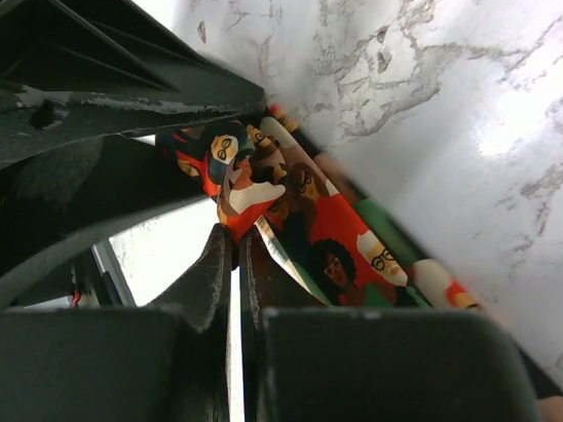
Q: Relative to the gripper, how far over to the left or right is the fabric located at 260,167?
A: right by 7 mm
